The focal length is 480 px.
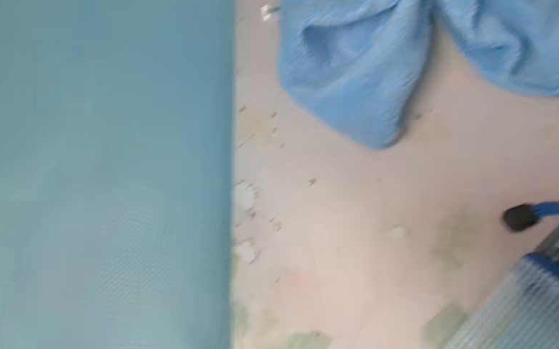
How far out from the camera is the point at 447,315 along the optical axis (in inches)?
11.70

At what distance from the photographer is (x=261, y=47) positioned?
36.3cm

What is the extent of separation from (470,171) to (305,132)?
10.3 cm

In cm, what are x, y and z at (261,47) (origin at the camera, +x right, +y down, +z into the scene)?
(-1.5, -9.1, 36.3)

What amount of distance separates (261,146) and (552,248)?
0.176 m

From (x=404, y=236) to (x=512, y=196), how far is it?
0.216 ft

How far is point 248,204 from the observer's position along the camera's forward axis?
0.327 meters

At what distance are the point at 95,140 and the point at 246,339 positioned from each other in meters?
0.153

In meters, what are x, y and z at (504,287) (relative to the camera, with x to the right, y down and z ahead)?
(0.120, 0.056, 0.295)

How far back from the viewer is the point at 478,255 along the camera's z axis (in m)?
0.306

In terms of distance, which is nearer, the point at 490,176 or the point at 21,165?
the point at 21,165

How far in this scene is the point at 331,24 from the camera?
1.052 feet

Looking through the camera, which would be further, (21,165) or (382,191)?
(382,191)

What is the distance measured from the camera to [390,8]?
1.062ft

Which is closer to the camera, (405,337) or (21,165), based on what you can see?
(21,165)

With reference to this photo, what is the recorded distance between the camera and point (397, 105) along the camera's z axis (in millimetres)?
315

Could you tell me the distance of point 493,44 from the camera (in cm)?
32.6

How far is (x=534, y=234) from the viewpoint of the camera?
30.7 centimetres

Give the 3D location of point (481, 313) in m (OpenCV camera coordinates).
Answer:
(0.107, 0.069, 0.294)

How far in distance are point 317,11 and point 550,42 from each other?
0.141 meters

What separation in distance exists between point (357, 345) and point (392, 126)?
124 millimetres
